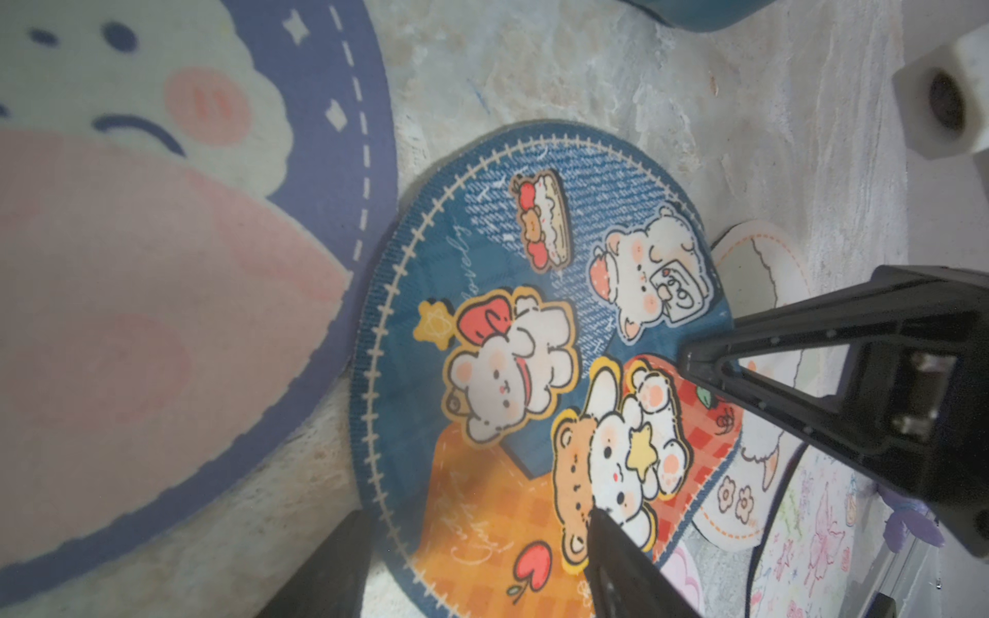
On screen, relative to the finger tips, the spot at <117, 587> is lower.
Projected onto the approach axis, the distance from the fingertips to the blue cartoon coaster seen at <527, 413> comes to 3 cm.
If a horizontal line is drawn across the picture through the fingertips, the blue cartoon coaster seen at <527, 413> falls above it.
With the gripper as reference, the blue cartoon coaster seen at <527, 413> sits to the right.
